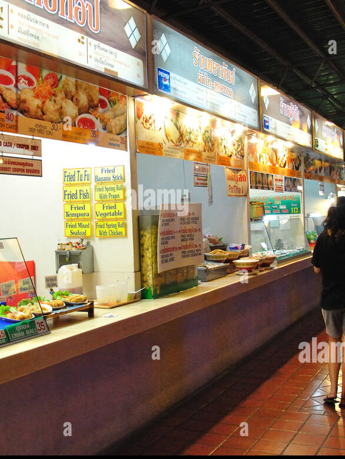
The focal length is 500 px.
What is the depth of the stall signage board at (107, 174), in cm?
457.8
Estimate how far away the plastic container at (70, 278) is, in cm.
434.4
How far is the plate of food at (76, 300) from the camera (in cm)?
386.5
